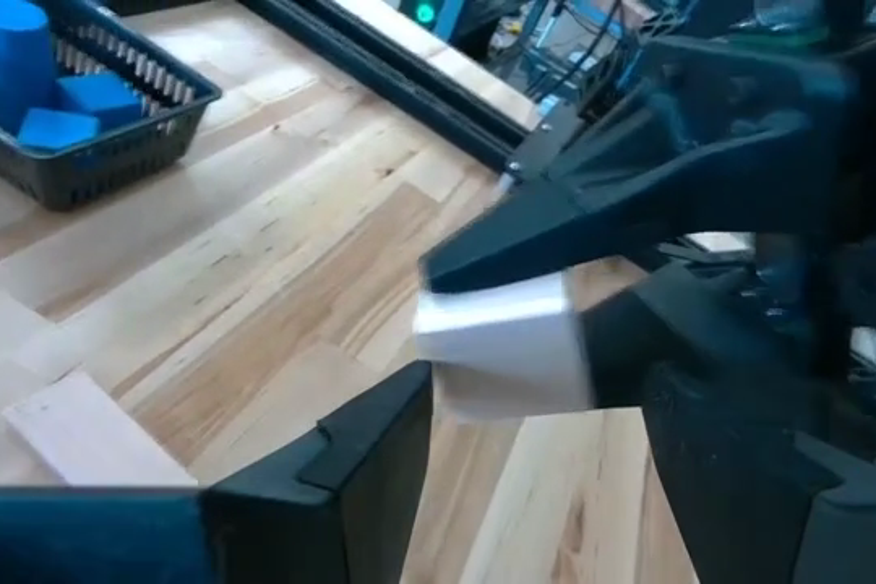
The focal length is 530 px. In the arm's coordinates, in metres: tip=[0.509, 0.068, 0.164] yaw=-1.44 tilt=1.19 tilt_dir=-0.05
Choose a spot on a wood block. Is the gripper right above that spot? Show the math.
Wood block: pixel (91, 443)
Where the gripper would land: (526, 413)
Gap right in the image ≈ -0.118 m
Gap up in the image ≈ 0.042 m (as if seen from straight overhead; perspective puts the point's pixel below the landing spot)
Image right, in the arm's axes = (cos(yaw), sin(yaw)) = (cos(-1.44), sin(-1.44)) = (0.130, -0.991)
Image up, in the arm's axes = (-sin(yaw), cos(yaw)) = (0.991, 0.130)
Move = gap right × image right + gap up × image up = -0.118 × (0.130, -0.991) + 0.042 × (0.991, 0.130) = (0.026, 0.122) m
Target = tip + move = (0.509, 0.068) + (0.026, 0.122) = (0.535, 0.190) m
Distance to move = √(0.026² + 0.122²) = 0.125 m
Lined up (within 0.02 m)? 0.125 ≥ 0.02, so no
